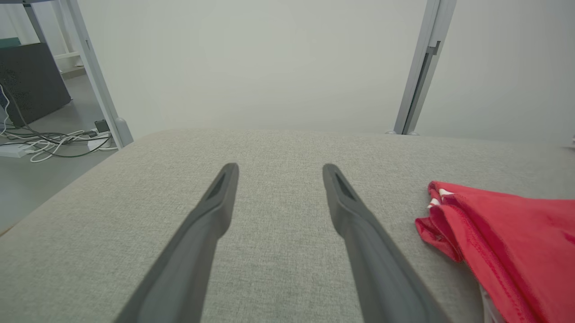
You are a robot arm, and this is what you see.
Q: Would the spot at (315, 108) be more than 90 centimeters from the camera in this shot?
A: No.
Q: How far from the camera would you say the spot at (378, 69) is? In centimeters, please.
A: 62.0 centimeters.
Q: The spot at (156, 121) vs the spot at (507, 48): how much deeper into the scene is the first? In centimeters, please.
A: Estimated 27.2 centimeters.
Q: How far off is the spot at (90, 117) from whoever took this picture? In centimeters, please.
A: The camera is 140.2 centimeters from the spot at (90, 117).
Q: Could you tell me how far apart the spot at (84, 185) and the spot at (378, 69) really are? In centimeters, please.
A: About 69.3 centimeters apart.
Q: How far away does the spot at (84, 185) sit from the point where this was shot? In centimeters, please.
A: Roughly 29.7 centimeters from the viewpoint.
